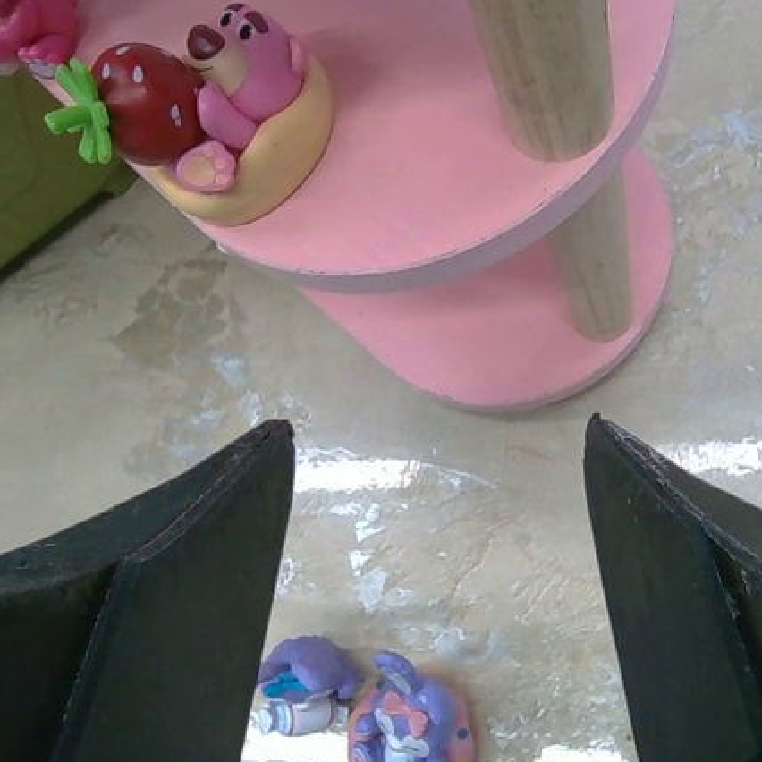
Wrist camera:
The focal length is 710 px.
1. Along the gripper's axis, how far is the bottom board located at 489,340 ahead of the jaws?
roughly 152 millimeters
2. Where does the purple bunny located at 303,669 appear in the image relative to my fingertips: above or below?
below
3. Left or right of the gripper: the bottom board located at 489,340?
right
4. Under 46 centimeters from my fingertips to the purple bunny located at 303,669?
yes
